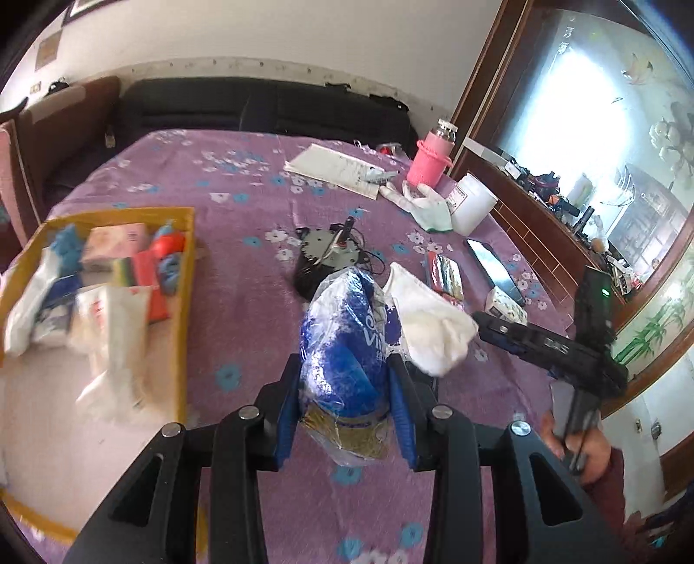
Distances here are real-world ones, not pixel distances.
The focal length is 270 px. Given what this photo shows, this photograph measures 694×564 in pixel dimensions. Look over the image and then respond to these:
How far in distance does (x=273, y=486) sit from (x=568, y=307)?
106.7 centimetres

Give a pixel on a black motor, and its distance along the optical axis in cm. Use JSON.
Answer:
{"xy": [330, 256], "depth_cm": 24.3}

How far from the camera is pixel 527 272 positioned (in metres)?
0.444

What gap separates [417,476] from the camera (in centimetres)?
17.1

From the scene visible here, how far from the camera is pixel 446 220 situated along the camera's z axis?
44.6cm

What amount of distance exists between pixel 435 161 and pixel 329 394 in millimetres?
598

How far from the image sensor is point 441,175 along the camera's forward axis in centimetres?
61.0

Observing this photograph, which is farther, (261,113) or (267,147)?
(261,113)

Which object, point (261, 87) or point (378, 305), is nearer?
point (378, 305)

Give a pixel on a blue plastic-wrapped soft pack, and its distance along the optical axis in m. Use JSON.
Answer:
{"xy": [345, 343], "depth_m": 0.094}

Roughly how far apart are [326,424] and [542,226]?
113.8 cm

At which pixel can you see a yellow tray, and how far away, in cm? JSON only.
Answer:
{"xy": [184, 278], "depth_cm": 19.2}

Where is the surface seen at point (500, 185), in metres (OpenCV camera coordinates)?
(0.731, -0.503, 1.033)

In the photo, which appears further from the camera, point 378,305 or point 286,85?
point 286,85

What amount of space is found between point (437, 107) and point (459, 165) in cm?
58.6

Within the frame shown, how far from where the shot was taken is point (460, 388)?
0.806 ft

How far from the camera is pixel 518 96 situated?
0.994 meters

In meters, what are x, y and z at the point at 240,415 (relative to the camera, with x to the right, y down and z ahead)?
(-0.032, 0.038, 0.071)

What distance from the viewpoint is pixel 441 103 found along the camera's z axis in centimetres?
146.2

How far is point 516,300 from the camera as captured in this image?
1.272 feet

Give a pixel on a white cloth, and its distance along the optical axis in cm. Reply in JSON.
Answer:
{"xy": [430, 326], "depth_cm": 21.1}
